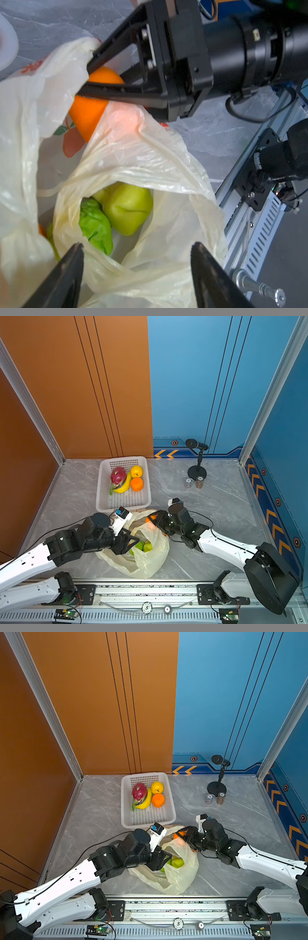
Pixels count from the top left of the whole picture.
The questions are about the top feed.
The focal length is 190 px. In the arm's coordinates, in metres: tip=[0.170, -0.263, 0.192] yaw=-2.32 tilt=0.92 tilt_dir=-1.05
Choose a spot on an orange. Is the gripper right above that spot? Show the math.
Orange: pixel (89, 117)
Where the gripper would land: (96, 243)
Gap right in the image: about -0.027 m
Gap up in the image: about 0.087 m
Image right, in the arm's axes = (cos(yaw), sin(yaw)) = (cos(-2.32), sin(-2.32)) = (-0.681, -0.732)
Image up, in the arm's axes = (-sin(yaw), cos(yaw)) = (0.732, -0.681)
Move = gap right * image right + gap up * image up = -0.027 * (-0.681, -0.732) + 0.087 * (0.732, -0.681) = (0.082, -0.039) m
Goal = tip + move = (0.170, -0.263) + (0.082, -0.039) = (0.252, -0.302) m
Length of the move = sqrt(0.082^2 + (-0.039)^2) = 0.091 m
Lined up (within 0.02 m)? 0.091 >= 0.02, so no
